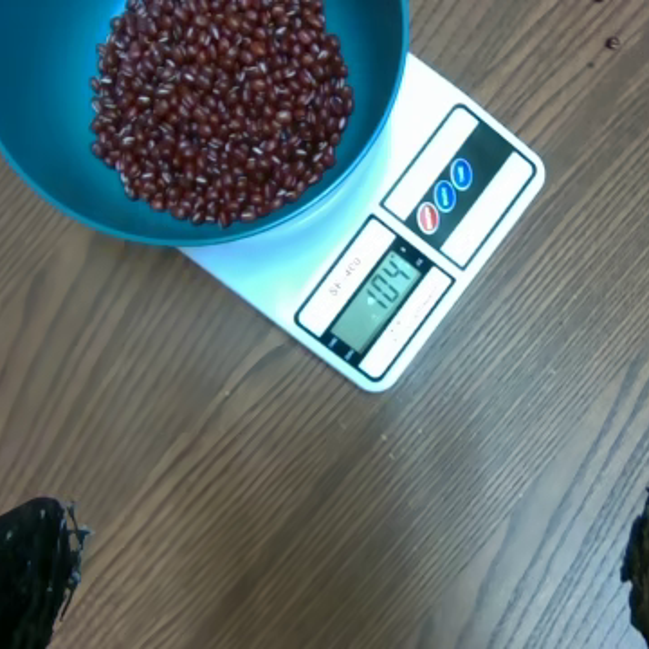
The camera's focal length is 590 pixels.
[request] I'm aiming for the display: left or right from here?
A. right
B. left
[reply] A
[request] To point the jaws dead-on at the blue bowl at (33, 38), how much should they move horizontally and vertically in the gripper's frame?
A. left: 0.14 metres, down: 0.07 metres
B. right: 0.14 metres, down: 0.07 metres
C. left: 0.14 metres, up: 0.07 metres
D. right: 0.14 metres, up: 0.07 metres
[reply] C
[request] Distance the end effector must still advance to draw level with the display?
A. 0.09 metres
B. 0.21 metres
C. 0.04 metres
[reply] B
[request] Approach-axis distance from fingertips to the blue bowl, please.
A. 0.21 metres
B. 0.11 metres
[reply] A
